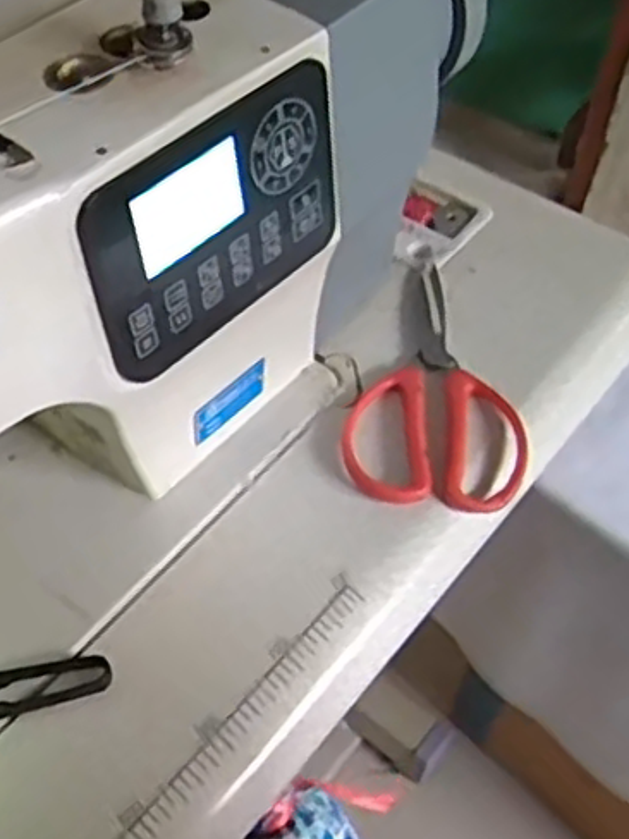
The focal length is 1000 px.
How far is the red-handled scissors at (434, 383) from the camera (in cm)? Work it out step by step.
Edges: (426, 252), (426, 499)
Real size across the line of sight ≈ 14.9 cm
Size in pixels = 499 - 252 = 247 px
Distance = focal length · real size / size in pixels = 1000 · 14.9 / 247 = 60.3 cm
